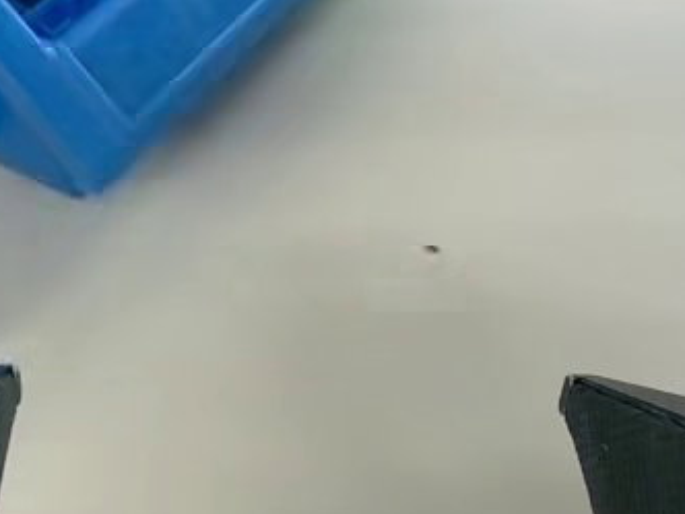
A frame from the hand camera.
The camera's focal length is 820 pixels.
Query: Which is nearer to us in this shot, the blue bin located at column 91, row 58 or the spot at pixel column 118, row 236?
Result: The blue bin located at column 91, row 58.
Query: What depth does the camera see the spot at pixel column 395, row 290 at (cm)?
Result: 17 centimeters.
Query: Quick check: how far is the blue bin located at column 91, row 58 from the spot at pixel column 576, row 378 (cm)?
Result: 11 centimeters.
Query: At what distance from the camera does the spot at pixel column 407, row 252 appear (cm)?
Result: 18 centimeters.
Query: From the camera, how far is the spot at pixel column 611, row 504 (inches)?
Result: 4 inches.
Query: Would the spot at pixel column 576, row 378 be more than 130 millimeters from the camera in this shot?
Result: No.
